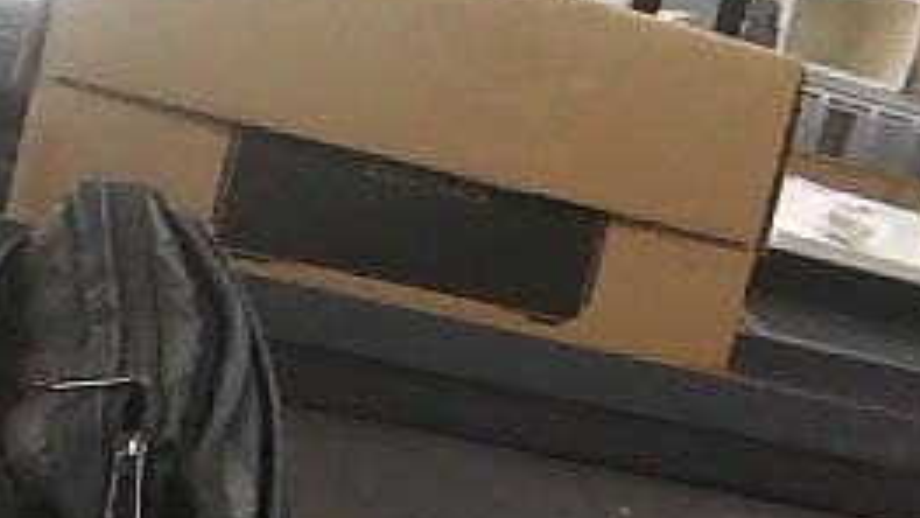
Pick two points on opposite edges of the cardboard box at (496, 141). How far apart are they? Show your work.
True size ≈ 48.1 cm
Endpoints: (47, 39), (770, 203)
Apparent size = √((770 - 47)² + (203 - 39)²) = 741 px
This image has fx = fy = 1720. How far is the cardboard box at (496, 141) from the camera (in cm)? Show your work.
Distance = focal length × true size / apparent size = 1720 × 48.1 / 741 = 111.6 cm
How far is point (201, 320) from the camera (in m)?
0.696
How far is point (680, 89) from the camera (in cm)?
116.9
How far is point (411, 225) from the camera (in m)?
1.135
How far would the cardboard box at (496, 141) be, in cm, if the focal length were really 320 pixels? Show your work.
Distance = focal length × true size / apparent size = 320 × 48.1 / 741 = 20.8 cm
